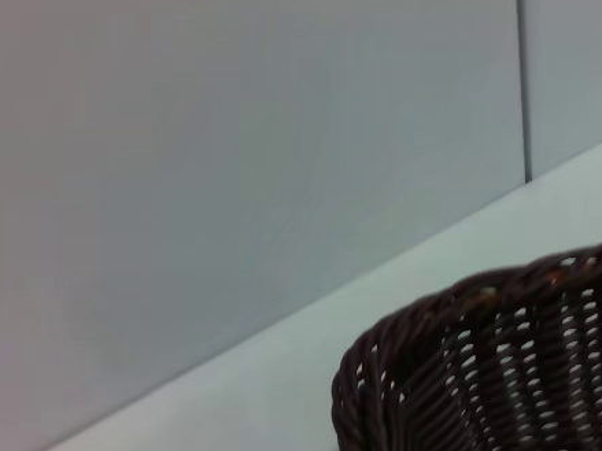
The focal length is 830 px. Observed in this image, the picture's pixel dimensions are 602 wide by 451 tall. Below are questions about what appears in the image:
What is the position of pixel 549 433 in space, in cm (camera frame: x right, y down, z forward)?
(12.0, 10.1, 39.9)

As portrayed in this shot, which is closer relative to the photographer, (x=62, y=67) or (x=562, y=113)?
(x=62, y=67)

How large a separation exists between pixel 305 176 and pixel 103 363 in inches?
5.86

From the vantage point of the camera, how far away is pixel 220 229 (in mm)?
438

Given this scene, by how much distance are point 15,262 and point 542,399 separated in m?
0.254

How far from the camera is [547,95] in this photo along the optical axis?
0.501m

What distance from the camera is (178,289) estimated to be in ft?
1.467

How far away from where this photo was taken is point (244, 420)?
1.502 ft

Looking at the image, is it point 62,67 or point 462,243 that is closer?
point 62,67

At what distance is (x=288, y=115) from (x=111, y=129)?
91 mm

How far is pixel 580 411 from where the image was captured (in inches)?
15.69

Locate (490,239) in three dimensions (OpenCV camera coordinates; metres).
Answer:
(0.116, 0.008, 0.511)

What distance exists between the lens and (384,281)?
0.508 meters

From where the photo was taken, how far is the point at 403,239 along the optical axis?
0.513 meters

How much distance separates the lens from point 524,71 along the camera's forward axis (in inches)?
18.95

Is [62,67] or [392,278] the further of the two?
[392,278]

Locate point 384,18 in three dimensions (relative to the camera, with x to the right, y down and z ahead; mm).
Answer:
(41, -101, 414)

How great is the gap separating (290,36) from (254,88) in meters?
0.029

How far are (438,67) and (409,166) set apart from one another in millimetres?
60

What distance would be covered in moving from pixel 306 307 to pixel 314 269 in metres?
0.030

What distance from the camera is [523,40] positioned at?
467 millimetres
